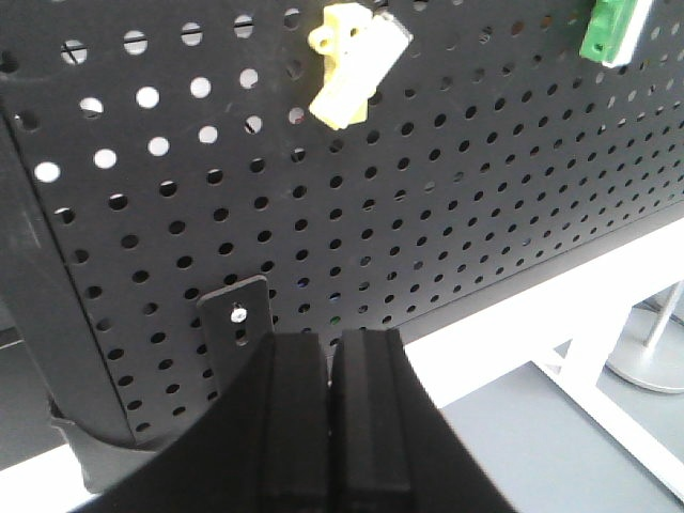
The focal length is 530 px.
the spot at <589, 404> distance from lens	49.3 in
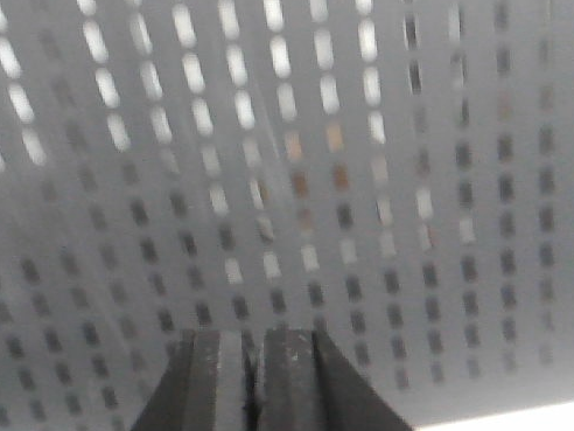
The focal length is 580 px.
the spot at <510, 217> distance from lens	9.3 in
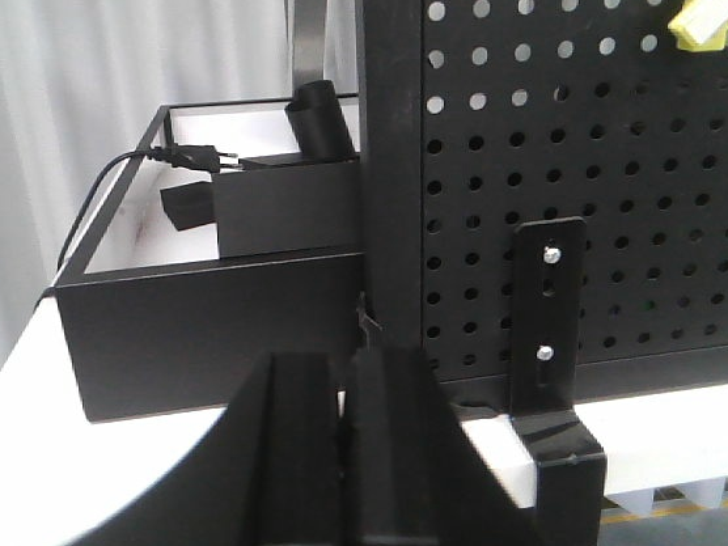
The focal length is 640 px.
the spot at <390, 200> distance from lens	9.7 in
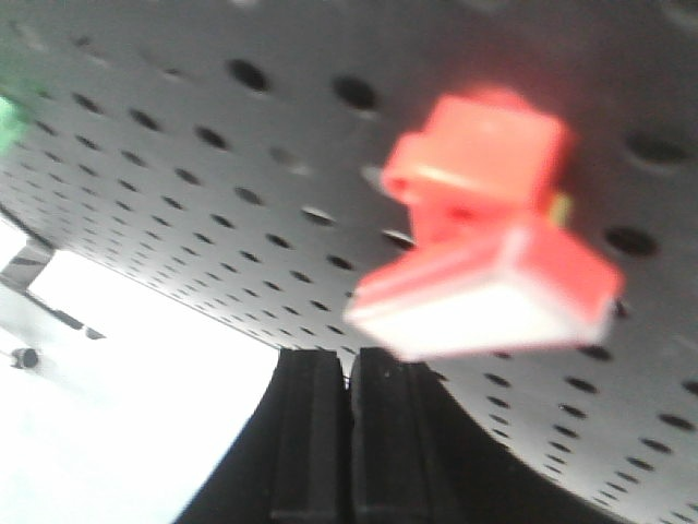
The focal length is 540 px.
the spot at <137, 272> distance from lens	10.6 in
